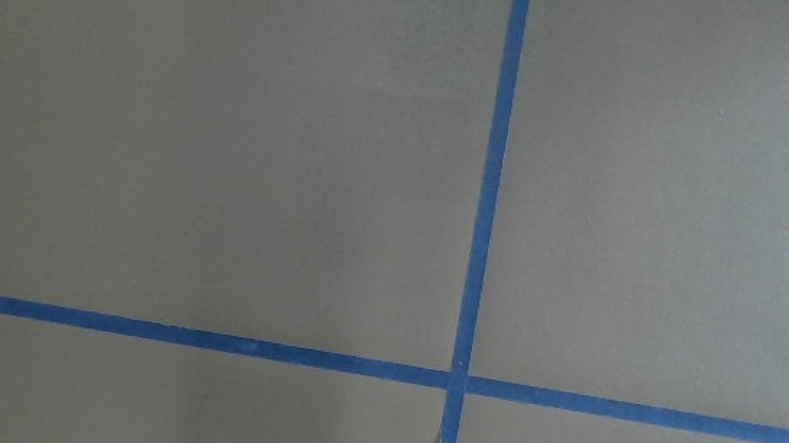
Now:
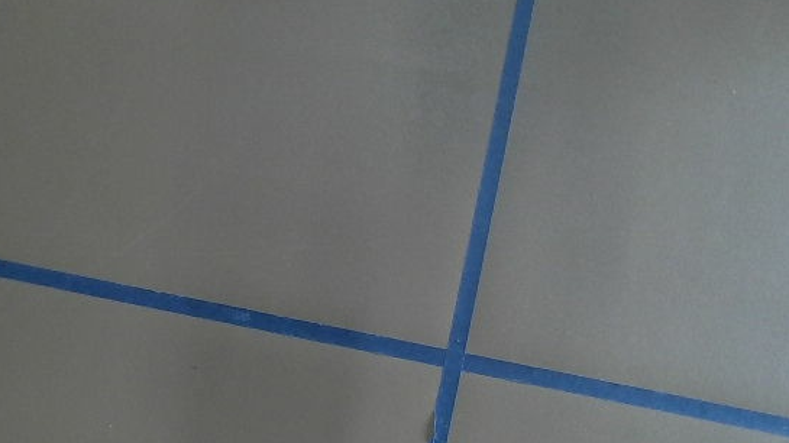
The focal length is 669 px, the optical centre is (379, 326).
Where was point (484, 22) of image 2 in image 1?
[476, 49]
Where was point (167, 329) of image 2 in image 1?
[177, 361]
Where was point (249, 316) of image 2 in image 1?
[257, 346]
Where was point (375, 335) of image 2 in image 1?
[380, 360]
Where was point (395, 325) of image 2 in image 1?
[399, 350]
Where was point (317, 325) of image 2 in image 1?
[323, 352]
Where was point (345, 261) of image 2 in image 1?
[348, 289]
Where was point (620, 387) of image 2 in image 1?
[618, 403]
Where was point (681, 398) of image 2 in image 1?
[677, 412]
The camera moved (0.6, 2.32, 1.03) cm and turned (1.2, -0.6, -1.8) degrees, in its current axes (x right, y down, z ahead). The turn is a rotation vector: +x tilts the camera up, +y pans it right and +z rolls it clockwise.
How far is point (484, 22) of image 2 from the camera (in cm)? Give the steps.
Same point in image 1: (476, 49)
Lens distortion: small
With the camera's turn undone = (476, 49) rotated by (-1.2, 0.6, 1.8) degrees = (491, 68)
Shift in y = 68 - 22 = 46 px
Pixels from centre = 68 - 326 = -258 px
Depth = (focal length * move down - pixels from centre * move ahead) / shift = (669 * 2.32 - (-258) * 1.03) / 46 = (1552.08 - (-265.74)) / 46 = 1817.82 / 46 = 39.5 cm
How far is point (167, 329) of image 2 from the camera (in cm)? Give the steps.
Same point in image 1: (177, 361)
Lens distortion: small
With the camera's turn undone = (177, 361) rotated by (-1.2, 0.6, 1.8) degrees = (183, 369)
Shift in y = 369 - 329 = 40 px
Pixels from centre = 369 - 326 = 43 px
Depth = (focal length * move down - pixels from centre * move ahead) / shift = (669 * 2.32 - 43 * 1.03) / 40 = (1552.08 - 44.29) / 40 = 1507.79 / 40 = 37.7 cm
